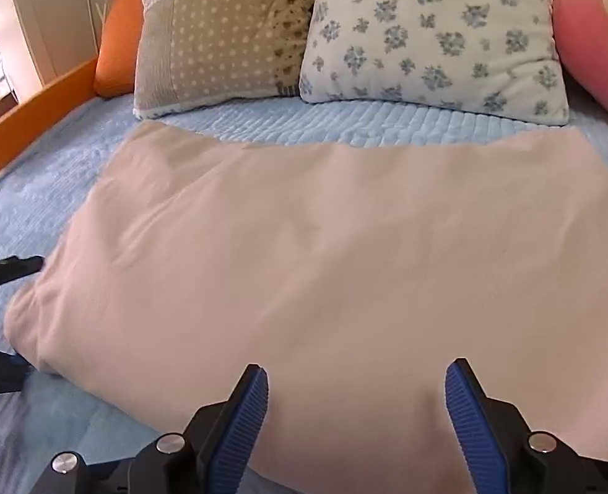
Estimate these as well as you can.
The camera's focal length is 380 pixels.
(1) Do you think the surface at (517, 353) or the surface at (79, 12) is closer to the camera?
1) the surface at (517, 353) 2) the surface at (79, 12)
Solution: 1) the surface at (517, 353)
(2) The surface at (405, 161) — depth?
1) 77.8 cm 2) 45.7 cm 3) 26.9 cm
Solution: 3) 26.9 cm
(3) What's the straight distance from the surface at (79, 12) over to the beige patchwork pillow at (229, 20)?
1) 53.9 cm 2) 103.5 cm 3) 198.7 cm
Solution: 2) 103.5 cm
(4) i need the depth for the beige patchwork pillow at (229, 20)
1) 84.6 cm 2) 54.5 cm 3) 35.1 cm 4) 131.3 cm
Solution: 2) 54.5 cm
(5) Checking: how far is the surface at (121, 429) from my camera right now?
1) 74.2 cm 2) 11.6 cm 3) 39.9 cm 4) 21.5 cm
Solution: 4) 21.5 cm
(6) Tell which is farther away: the surface at (281, 377) or the surface at (334, 27).
1) the surface at (334, 27) 2) the surface at (281, 377)
Solution: 1) the surface at (334, 27)
